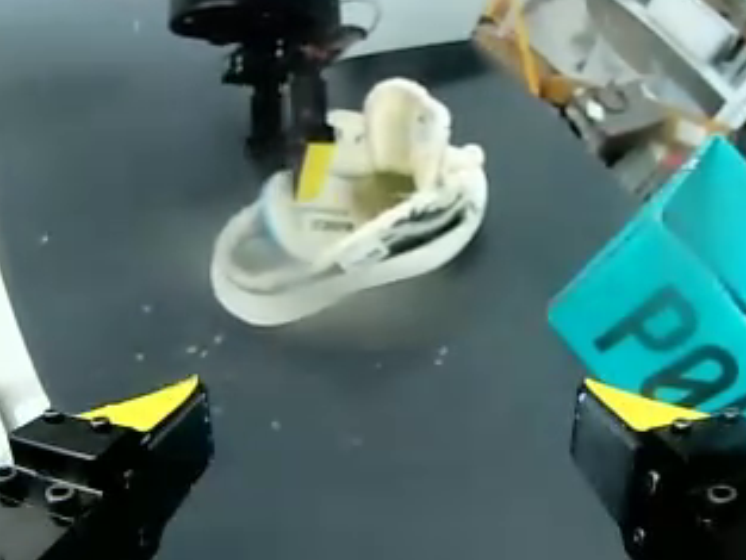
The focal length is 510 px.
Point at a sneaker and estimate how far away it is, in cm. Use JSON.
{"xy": [392, 191], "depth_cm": 39.2}
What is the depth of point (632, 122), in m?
1.783
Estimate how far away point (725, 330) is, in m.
0.317
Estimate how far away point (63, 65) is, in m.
0.424
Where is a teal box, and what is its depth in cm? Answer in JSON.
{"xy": [716, 287], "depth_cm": 31.5}
